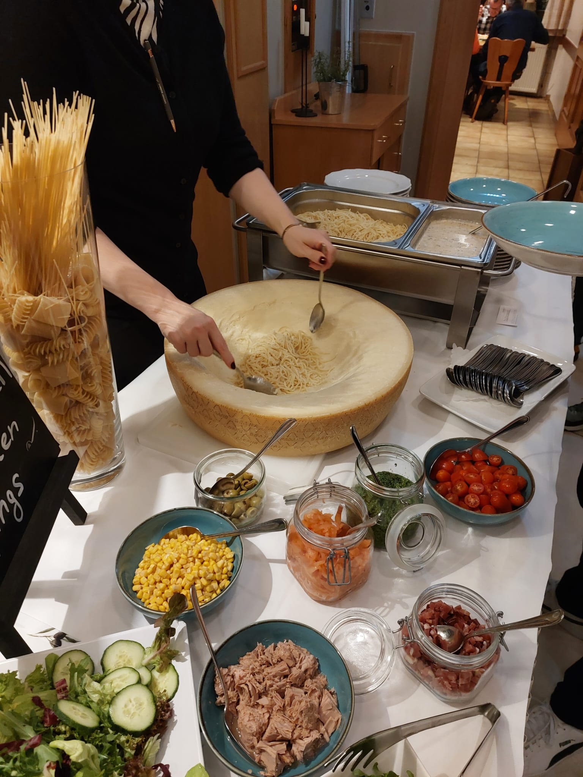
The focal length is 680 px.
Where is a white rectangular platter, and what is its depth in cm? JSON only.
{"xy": [486, 405], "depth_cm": 113.1}
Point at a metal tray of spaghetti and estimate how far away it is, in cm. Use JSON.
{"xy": [358, 203], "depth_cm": 156.3}
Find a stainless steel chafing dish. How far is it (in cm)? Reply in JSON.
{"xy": [387, 260], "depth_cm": 130.9}
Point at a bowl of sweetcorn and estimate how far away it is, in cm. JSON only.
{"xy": [179, 562], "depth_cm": 83.5}
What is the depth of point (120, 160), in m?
1.22
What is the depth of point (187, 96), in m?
1.25
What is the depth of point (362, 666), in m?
0.80
